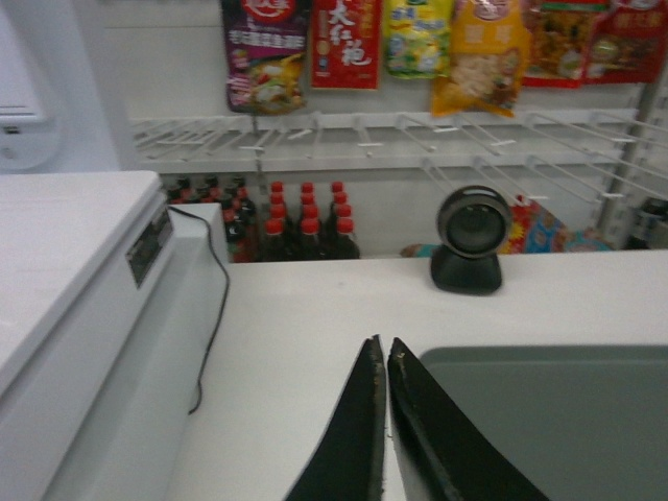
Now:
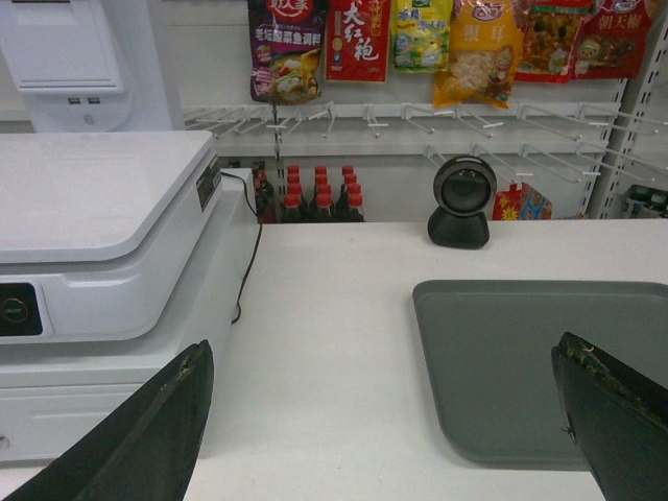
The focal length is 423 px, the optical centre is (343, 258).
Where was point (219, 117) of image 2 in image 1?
[193, 130]
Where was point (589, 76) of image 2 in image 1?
[603, 81]
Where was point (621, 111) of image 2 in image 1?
[637, 119]
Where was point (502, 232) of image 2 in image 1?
[517, 271]
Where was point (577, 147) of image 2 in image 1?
[588, 158]
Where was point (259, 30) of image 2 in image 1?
[233, 32]
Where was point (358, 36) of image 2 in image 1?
[346, 38]
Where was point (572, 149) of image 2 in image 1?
[582, 160]
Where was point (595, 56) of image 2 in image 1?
[610, 59]
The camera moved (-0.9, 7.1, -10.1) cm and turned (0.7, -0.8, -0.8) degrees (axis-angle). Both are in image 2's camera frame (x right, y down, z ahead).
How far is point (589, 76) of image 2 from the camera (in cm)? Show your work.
Same point in image 1: (603, 81)
Lens distortion: small
Without the rotation = (603, 81) rotated by (-0.7, 0.8, 0.8) degrees = (612, 89)
Shift in x = 612 - 589 = 23 px
Pixels from centre = 612 - 343 = 269 px
Depth = (focal length · move right - pixels from centre · move ahead) / shift = (423 · (-0.9) - 269 · (-10.1)) / 23 = (-380.7 - (-2716.9)) / 23 = 2336.2 / 23 = 101.6 cm
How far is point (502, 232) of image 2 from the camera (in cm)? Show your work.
Same point in image 1: (517, 271)
Lens distortion: small
Without the rotation = (517, 271) rotated by (-0.7, 0.8, 0.8) degrees = (524, 279)
Shift in y = 279 - 232 = 47 px
Pixels from centre = 279 - 258 = 21 px
Depth = (focal length · move down - pixels from centre · move ahead) / shift = (423 · 7.1 - 21 · (-10.1)) / 47 = (3003.3 - (-212.1)) / 47 = 3215.4 / 47 = 68.4 cm
